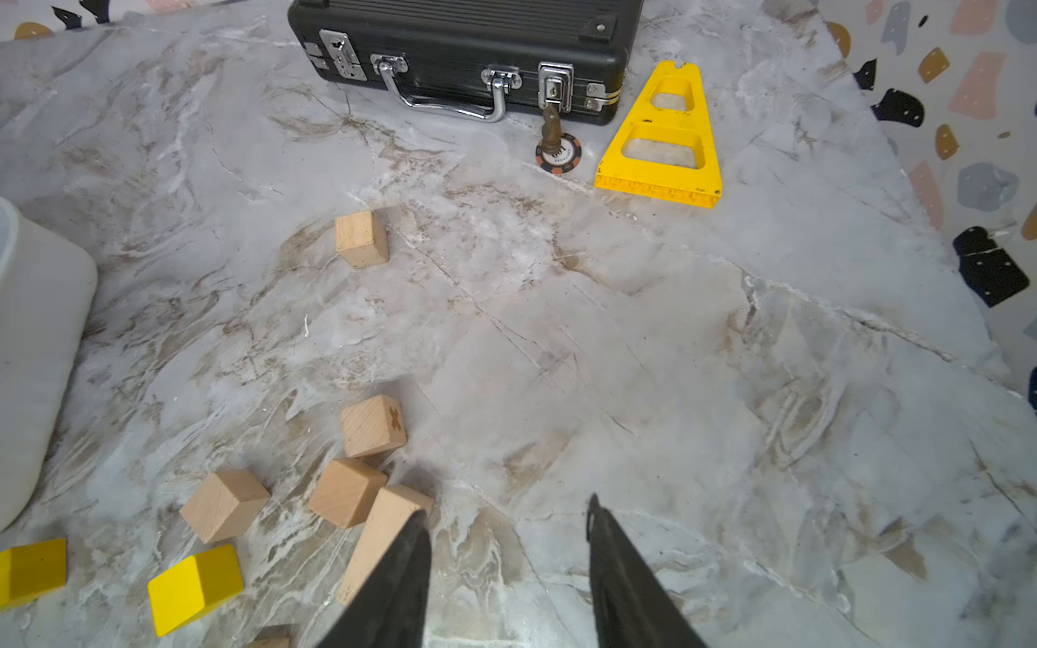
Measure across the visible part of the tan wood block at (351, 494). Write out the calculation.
Real span ≈ 3.5 cm
Edge pixels: (320, 478), (372, 505)
Apparent span = √((372 - 320)² + (505 - 478)²) = 59 px
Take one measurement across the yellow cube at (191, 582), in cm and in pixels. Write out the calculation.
Real span ≈ 3.2 cm
Edge pixels: (181, 562), (206, 613)
Apparent span = √((206 - 181)² + (613 - 562)²) = 57 px
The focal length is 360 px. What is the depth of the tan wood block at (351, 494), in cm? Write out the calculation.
Depth = focal length · real span / apparent span = 360 · 3.5 / 59 = 21.4 cm
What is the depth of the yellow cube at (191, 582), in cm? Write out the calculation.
Depth = focal length · real span / apparent span = 360 · 3.2 / 57 = 20.2 cm
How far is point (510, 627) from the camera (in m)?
0.22
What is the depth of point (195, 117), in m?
0.38
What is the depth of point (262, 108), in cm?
37.0
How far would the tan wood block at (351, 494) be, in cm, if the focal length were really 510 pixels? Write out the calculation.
Depth = focal length · real span / apparent span = 510 · 3.5 / 59 = 30.3 cm
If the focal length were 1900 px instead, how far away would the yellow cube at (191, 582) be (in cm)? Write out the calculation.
Depth = focal length · real span / apparent span = 1900 · 3.2 / 57 = 106.7 cm
